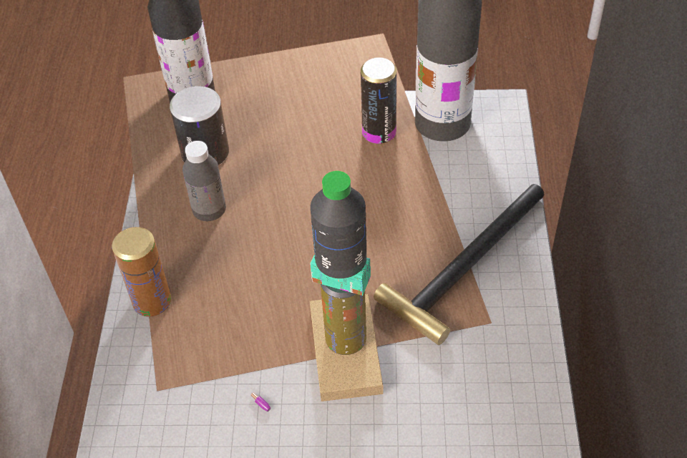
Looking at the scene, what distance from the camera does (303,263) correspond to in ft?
4.486

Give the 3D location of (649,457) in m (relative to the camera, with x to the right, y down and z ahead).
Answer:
(0.388, 0.290, 1.240)

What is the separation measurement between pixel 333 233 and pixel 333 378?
25.4 centimetres

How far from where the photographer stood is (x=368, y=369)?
122.9 cm

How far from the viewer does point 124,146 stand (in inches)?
99.84

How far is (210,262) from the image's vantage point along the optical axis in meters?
1.374

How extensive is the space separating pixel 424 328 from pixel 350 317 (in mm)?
136

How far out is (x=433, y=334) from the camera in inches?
49.66

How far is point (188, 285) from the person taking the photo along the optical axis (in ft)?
4.432

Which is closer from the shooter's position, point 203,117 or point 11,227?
point 203,117

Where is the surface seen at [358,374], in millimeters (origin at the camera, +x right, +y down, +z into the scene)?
(18, 183, 1225)

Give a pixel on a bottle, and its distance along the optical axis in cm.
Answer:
(338, 227), 103.7 cm

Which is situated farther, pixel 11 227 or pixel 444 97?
pixel 11 227

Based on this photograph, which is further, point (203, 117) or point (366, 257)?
point (203, 117)

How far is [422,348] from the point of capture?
4.182 ft

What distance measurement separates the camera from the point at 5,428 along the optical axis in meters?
1.772

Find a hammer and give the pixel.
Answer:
[454, 271]

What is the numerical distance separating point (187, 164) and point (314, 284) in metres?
0.242

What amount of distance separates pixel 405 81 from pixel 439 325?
148.9 cm
